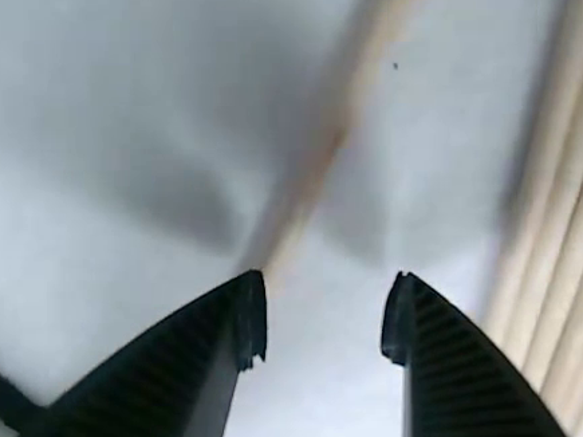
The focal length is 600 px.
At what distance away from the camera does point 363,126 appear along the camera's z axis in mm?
125

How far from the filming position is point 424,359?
0.336 feet

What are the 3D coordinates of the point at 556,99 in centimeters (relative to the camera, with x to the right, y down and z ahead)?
(5.3, -2.4, 12.1)

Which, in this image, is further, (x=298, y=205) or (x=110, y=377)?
(x=298, y=205)

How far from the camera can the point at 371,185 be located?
0.131 metres

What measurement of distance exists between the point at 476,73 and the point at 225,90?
0.051m

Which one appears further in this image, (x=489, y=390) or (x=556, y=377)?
(x=556, y=377)

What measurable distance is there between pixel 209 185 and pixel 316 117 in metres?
0.028

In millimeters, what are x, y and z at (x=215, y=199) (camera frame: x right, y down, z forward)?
(-17, -4, 133)

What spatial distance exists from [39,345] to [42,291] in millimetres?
16

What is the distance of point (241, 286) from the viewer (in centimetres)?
12.6

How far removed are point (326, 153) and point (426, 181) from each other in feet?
0.074

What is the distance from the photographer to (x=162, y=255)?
140 millimetres

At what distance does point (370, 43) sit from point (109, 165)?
6.1cm

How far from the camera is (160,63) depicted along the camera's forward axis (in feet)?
0.396

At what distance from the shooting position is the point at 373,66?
0.120 metres

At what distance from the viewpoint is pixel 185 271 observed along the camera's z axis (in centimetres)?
14.2

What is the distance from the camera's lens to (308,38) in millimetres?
118

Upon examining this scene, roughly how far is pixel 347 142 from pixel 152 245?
0.051 meters

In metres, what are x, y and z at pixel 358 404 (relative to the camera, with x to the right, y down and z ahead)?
(0.017, 0.047, 0.157)
